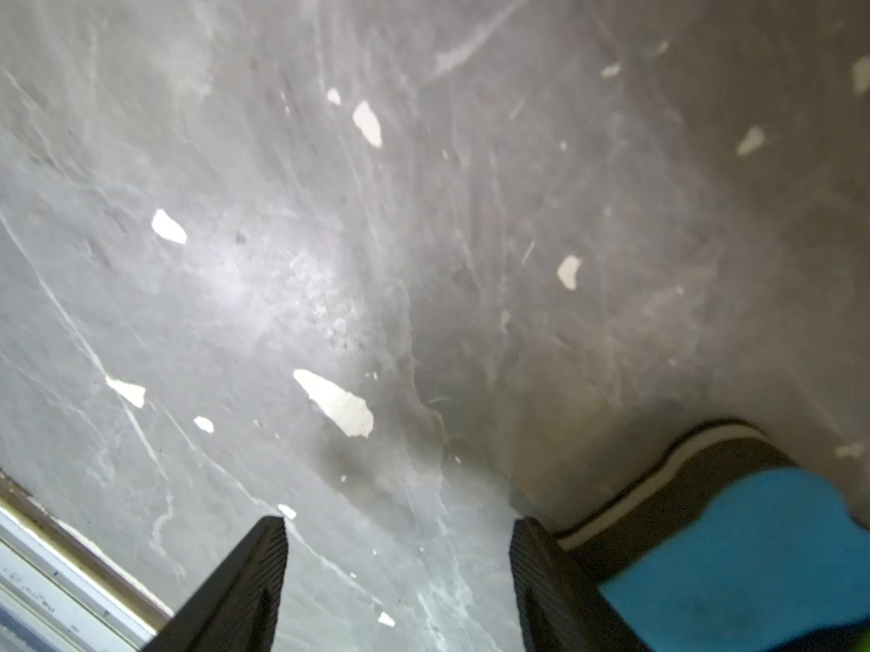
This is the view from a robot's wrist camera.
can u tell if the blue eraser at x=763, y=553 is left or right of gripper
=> For alignment with the blue eraser at x=763, y=553, the direction of travel is right.
